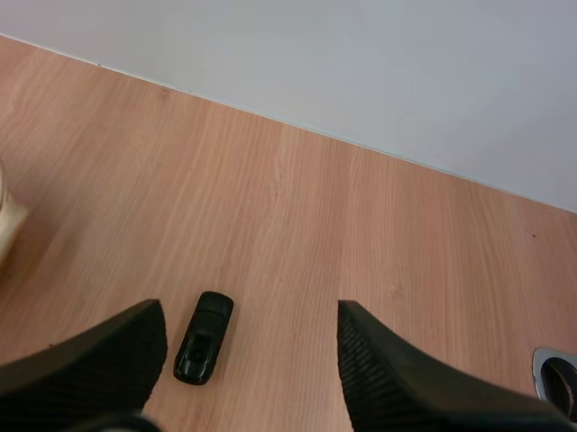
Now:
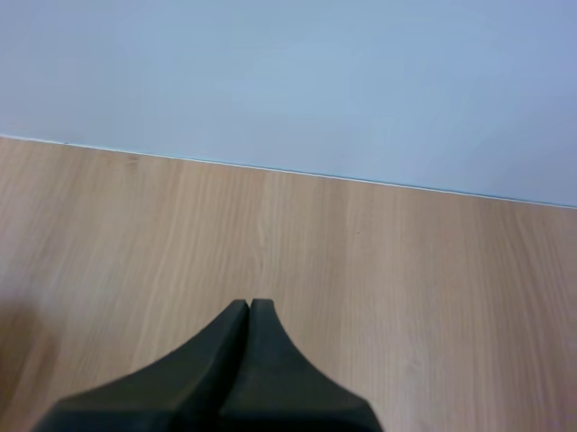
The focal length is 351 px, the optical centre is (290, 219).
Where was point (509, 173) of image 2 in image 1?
[479, 153]
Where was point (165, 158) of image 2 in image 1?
[195, 96]
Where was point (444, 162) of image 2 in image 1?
[432, 135]
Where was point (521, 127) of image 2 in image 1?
[496, 107]
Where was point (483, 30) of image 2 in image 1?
[489, 14]
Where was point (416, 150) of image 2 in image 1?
[414, 119]
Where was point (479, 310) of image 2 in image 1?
[450, 256]
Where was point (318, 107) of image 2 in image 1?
[350, 63]
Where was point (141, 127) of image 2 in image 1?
[186, 59]
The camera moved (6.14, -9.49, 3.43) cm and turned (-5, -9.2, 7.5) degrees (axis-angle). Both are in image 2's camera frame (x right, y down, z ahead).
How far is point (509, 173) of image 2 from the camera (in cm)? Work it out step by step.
In image 1: (479, 153)
Lens distortion: small
With the camera's turn undone = (479, 153) rotated by (5, 9.2, -7.5) degrees = (551, 80)
Parallax in y = 80 - 173 = -93 px
Pixels from centre = 80 - 219 = -139 px
Depth = (focal length * move down - pixels from centre * move ahead) / parallax = (351 * (-9.49) - (-139) * 3.43) / (-93) = (-3330.99 - (-476.77)) / (-93) = -2854.22 / (-93) = 30.7 cm
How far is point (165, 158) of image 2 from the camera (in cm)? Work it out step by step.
In image 1: (195, 96)
Lens distortion: small
With the camera's turn undone = (195, 96) rotated by (5, 9.2, -7.5) degrees = (234, 75)
Parallax in y = 75 - 158 = -83 px
Pixels from centre = 75 - 219 = -144 px
Depth = (focal length * move down - pixels from centre * move ahead) / parallax = (351 * (-9.49) - (-144) * 3.43) / (-83) = (-3330.99 - (-493.92)) / (-83) = -2837.07 / (-83) = 34.2 cm
